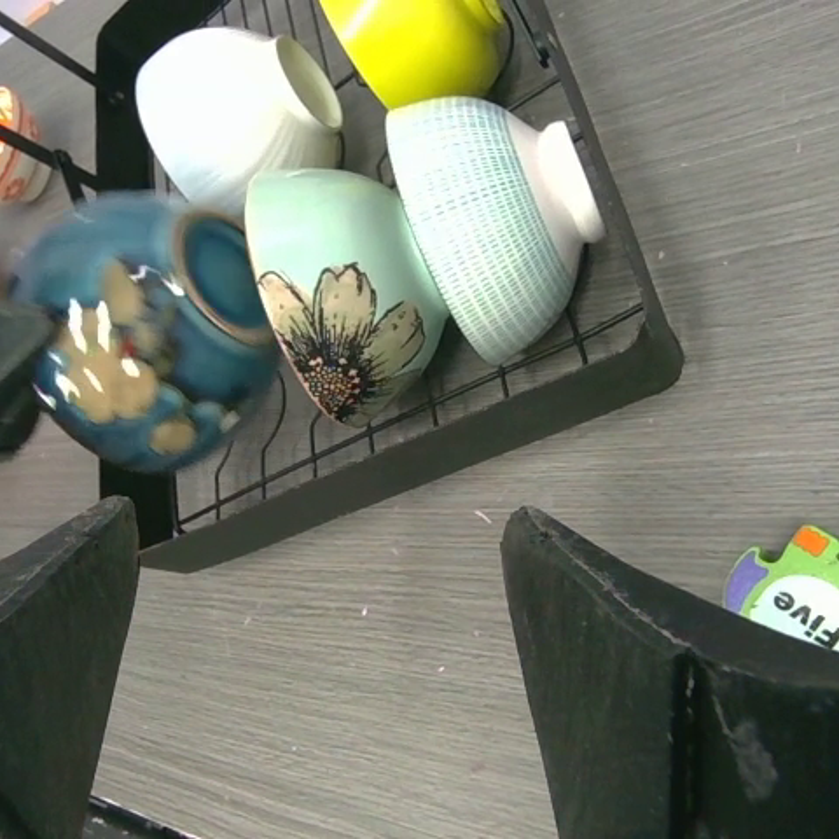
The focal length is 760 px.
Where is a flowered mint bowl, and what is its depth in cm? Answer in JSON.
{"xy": [355, 306], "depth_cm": 28.6}
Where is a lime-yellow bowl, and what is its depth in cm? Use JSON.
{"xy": [416, 42], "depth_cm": 31.8}
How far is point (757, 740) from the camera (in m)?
0.061
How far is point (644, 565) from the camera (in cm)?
29.5
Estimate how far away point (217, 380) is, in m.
0.287
